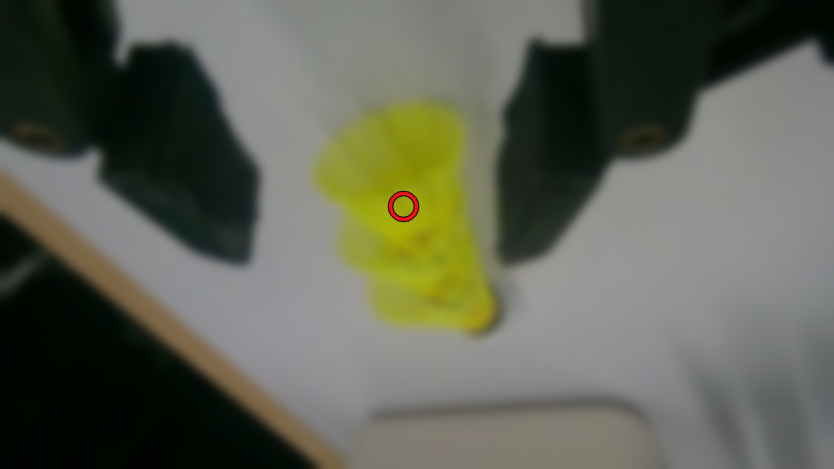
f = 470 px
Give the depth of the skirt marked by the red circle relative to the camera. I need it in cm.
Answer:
19.2 centimetres.
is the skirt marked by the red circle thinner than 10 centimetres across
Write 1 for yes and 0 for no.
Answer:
1
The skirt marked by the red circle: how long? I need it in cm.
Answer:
10.4 centimetres.
